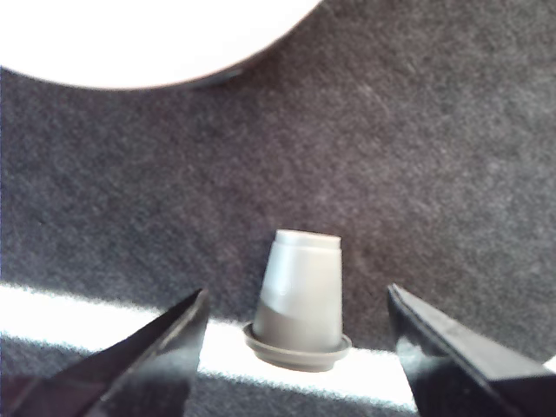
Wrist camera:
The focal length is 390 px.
(1) Point (502, 357) or the dark counter near (453, 155): which one is nearer the camera?
Solution: point (502, 357)
(2) point (326, 395) vs point (421, 50), which is further away
Solution: point (326, 395)
(3) What is the distance between the camera and point (382, 157) in centimetres? Leave out the unit.
Solution: 14.2
